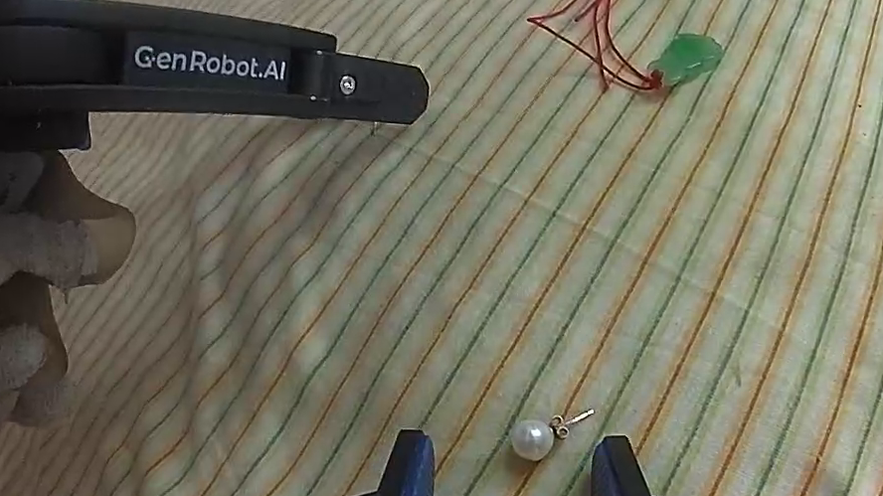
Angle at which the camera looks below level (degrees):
52
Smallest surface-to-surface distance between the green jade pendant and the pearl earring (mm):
103
